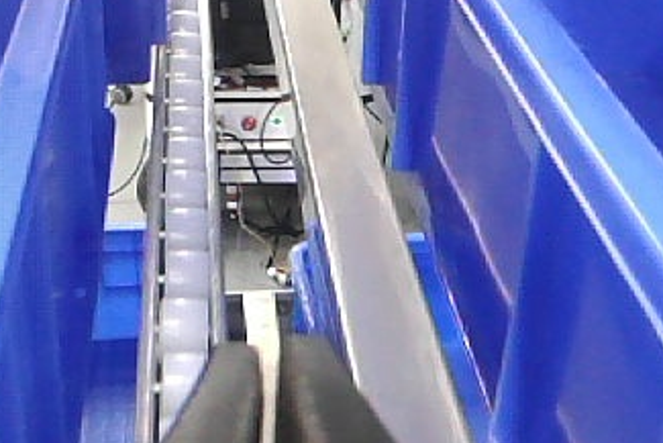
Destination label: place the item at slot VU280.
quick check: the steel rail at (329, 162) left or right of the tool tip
Right for the steel rail at (329, 162).
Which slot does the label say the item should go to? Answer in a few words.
VU280
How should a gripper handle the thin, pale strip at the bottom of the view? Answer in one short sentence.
Hold it gently but firmly between the fingertips so it doesn't bend or slip.
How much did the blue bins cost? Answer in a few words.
Can't tell from the photo.
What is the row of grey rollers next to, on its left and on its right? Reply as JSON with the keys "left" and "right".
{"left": "blue wall", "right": "smooth grey metal rail"}
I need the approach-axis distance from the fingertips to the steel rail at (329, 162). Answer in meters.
About 0.344 m along the axis.
